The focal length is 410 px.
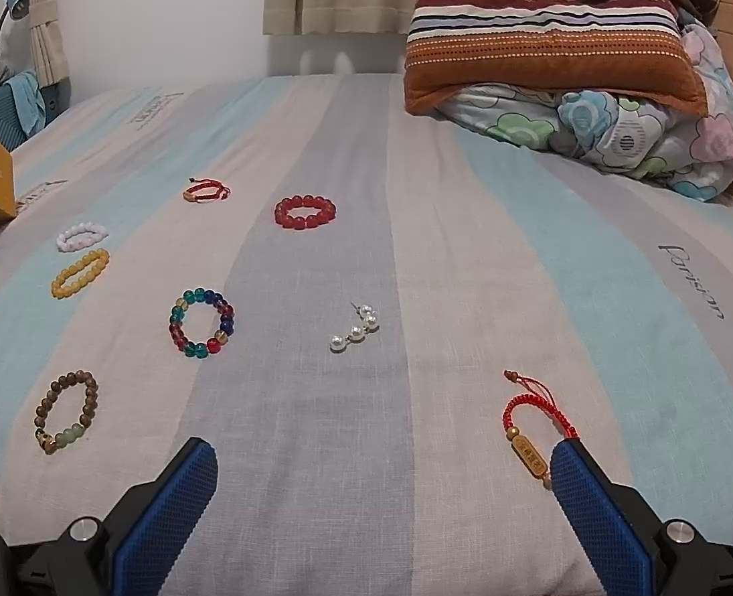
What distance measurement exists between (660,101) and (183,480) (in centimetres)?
86.7

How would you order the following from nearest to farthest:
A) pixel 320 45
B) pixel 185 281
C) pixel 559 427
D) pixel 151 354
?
pixel 559 427 < pixel 151 354 < pixel 185 281 < pixel 320 45

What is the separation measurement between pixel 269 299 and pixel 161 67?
50.78 inches

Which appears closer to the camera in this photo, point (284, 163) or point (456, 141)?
point (284, 163)

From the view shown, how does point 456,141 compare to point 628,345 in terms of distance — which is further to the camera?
point 456,141

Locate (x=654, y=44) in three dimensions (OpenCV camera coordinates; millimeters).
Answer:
(514, -484, 512)

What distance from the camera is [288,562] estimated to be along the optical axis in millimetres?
173

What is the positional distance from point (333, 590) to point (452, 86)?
919mm

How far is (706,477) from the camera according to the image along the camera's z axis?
0.19 meters

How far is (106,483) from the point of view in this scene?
19.3 cm

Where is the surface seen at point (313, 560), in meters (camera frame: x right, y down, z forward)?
(-0.028, 0.130, 0.175)

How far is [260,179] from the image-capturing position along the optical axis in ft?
1.82

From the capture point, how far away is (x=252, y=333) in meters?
0.30

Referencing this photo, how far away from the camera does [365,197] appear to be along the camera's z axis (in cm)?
50.3

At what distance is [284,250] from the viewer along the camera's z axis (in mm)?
391

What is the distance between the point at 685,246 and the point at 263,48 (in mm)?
1272

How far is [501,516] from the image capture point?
0.636ft
